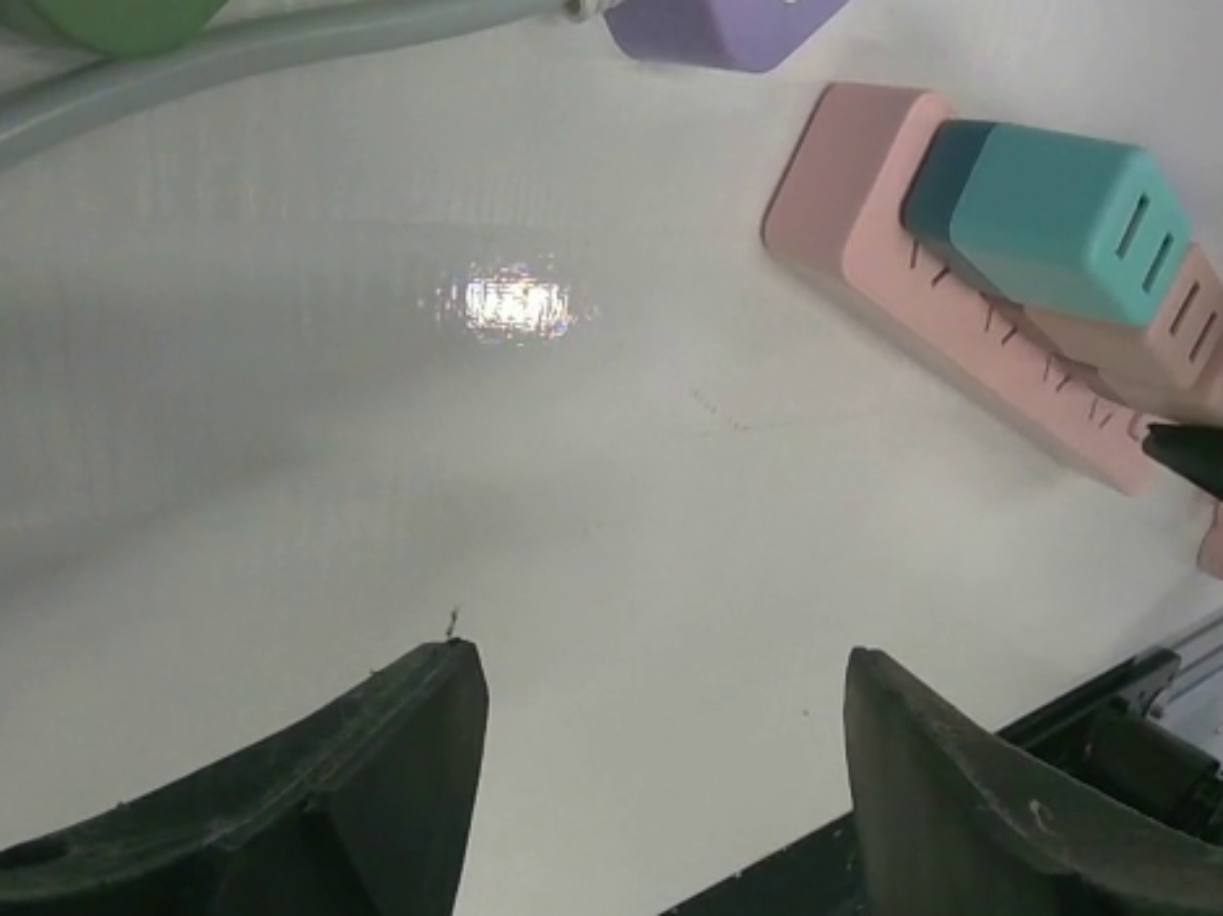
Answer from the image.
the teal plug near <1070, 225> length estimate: 6.0 centimeters
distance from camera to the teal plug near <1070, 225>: 19.3 centimeters
